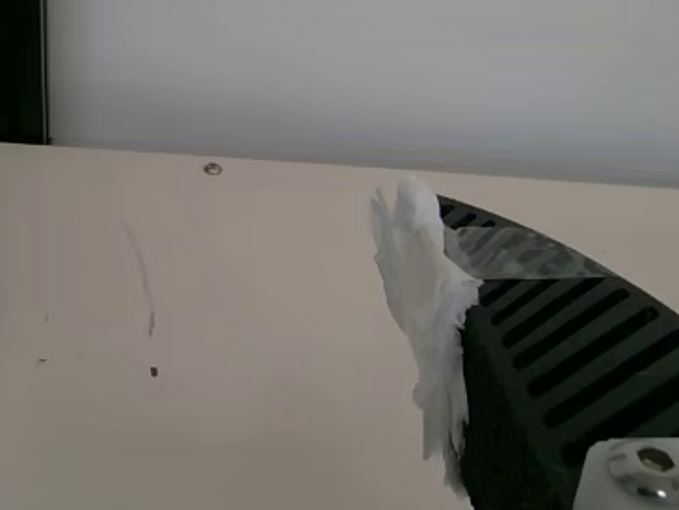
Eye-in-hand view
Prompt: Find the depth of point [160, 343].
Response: Approximately 38.8 centimetres.

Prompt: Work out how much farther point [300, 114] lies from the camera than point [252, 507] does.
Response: Approximately 26.7 centimetres.

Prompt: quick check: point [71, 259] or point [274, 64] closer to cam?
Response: Point [71, 259].

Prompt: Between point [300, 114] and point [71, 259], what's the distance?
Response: Approximately 24.9 centimetres.

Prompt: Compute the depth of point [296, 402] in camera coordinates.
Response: Approximately 38.0 centimetres.

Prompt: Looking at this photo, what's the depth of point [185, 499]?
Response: Approximately 32.4 centimetres.

